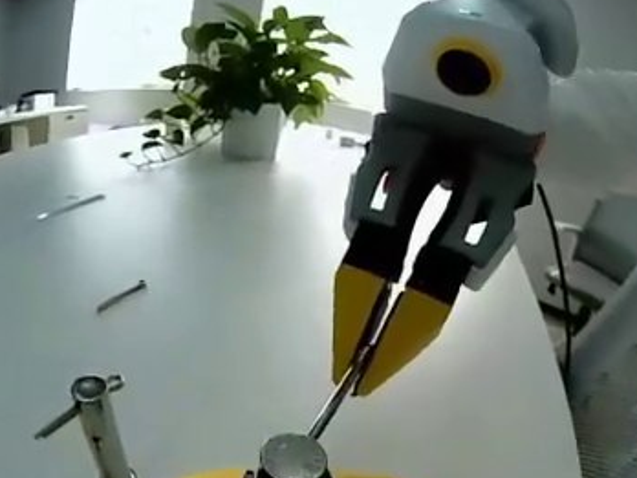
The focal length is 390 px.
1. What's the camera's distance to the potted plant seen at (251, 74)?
It's 74.6 centimetres away.
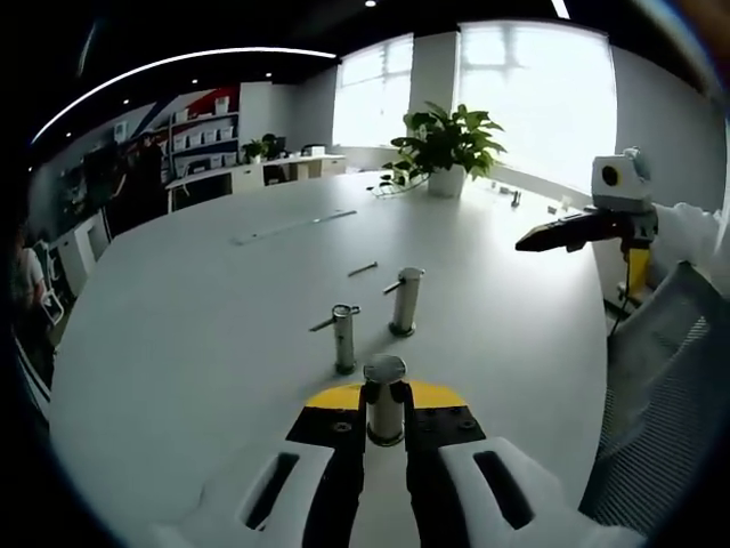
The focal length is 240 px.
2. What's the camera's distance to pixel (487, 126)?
It's 64.3 centimetres away.
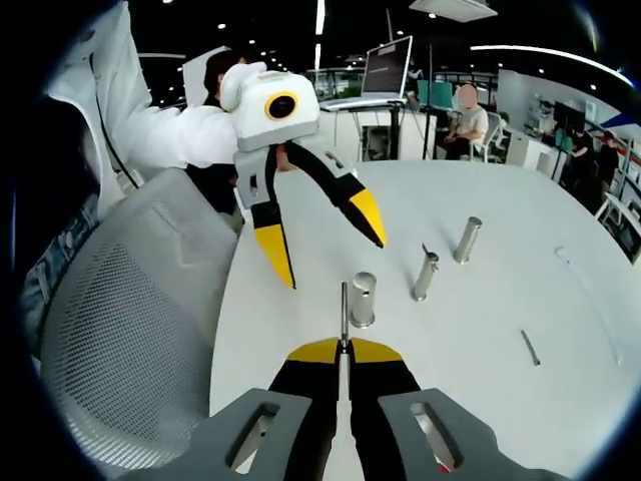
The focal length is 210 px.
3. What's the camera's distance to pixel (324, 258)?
It's 28.0 centimetres away.
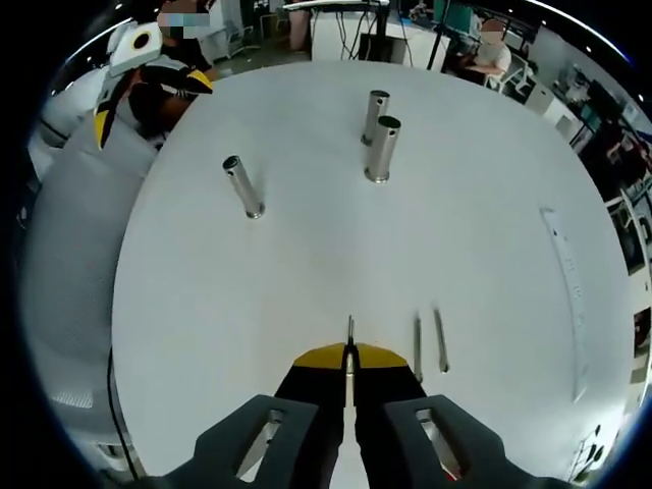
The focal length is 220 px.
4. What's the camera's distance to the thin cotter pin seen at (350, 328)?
It's 14.8 centimetres away.
